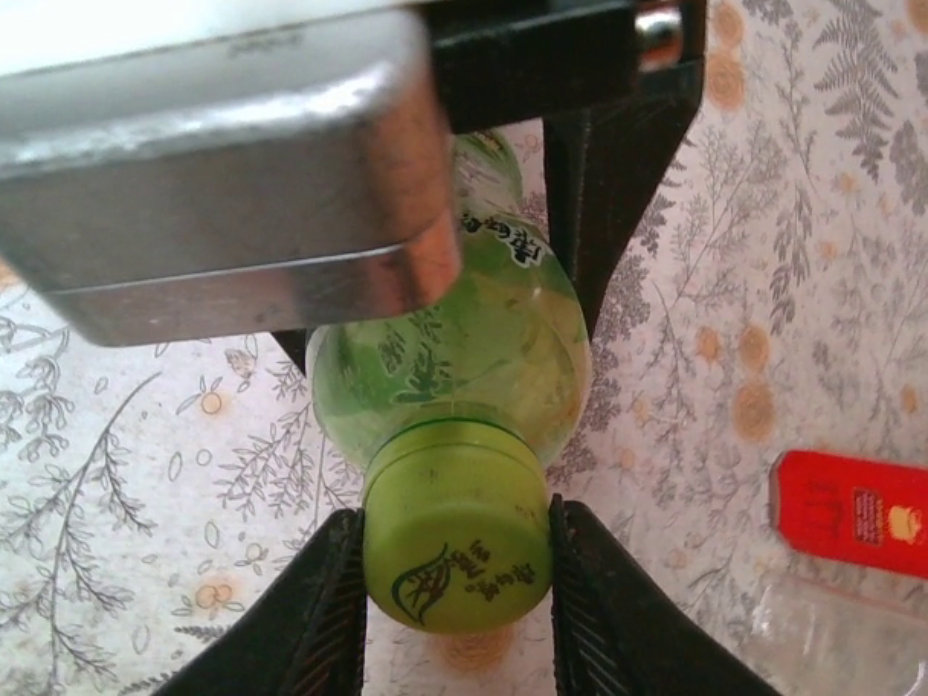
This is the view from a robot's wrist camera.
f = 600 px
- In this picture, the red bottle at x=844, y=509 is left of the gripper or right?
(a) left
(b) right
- b
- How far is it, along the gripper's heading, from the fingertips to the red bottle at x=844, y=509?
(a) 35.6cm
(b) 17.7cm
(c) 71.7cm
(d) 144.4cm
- b
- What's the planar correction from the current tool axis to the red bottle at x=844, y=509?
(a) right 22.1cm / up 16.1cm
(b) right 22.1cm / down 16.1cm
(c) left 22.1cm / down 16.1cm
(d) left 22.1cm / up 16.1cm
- b
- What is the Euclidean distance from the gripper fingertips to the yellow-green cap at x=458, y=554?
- 1.3cm
